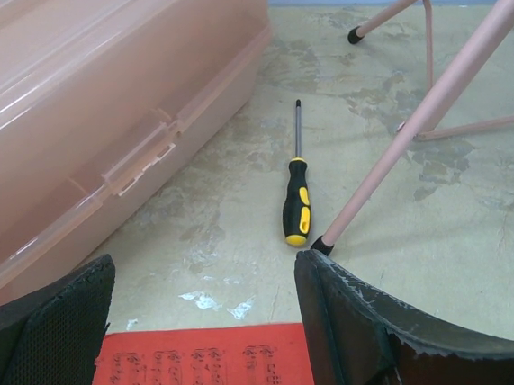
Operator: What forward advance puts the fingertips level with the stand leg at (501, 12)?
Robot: About 7.0 inches, forward only.
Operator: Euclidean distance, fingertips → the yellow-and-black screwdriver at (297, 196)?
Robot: Approximately 10.7 inches.
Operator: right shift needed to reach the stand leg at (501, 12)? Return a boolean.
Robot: True
